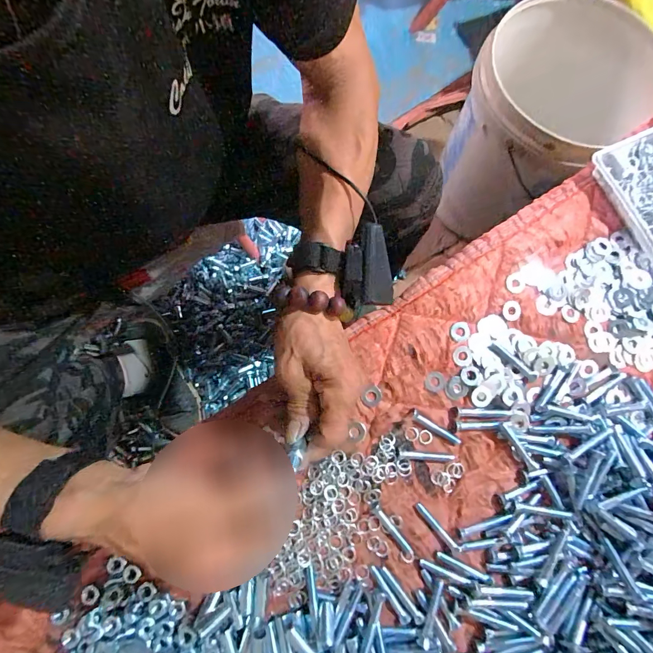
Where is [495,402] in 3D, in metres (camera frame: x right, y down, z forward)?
(0.180, 0.080, 0.403)

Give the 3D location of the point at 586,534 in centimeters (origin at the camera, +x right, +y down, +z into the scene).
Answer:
(25.3, 20.3, 36.9)

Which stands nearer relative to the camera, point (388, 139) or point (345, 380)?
point (345, 380)

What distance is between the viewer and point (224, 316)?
0.790 metres

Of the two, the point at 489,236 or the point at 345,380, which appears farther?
the point at 489,236

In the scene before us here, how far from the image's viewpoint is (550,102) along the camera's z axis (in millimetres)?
737

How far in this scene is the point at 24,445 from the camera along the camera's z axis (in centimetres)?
26.9

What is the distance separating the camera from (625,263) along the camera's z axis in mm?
426

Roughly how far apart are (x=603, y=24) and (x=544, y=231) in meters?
0.557

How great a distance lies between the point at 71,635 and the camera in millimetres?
355

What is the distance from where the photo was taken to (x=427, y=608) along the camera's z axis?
359 mm

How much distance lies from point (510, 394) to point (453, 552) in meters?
0.167

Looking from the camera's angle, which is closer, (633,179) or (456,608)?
(456,608)

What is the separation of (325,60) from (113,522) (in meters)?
0.391

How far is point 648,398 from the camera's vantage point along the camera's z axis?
39.7cm

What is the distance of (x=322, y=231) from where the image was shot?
33.4 centimetres

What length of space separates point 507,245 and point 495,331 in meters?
0.101

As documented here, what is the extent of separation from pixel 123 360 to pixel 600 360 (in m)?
0.670

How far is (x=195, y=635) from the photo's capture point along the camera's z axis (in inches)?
13.83

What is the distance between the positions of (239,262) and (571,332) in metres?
0.639

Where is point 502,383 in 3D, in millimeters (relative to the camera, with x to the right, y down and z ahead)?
(187, 61, 403)

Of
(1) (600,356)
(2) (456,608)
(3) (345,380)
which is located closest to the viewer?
(3) (345,380)

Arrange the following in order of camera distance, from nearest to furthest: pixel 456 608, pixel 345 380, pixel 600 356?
pixel 345 380, pixel 456 608, pixel 600 356
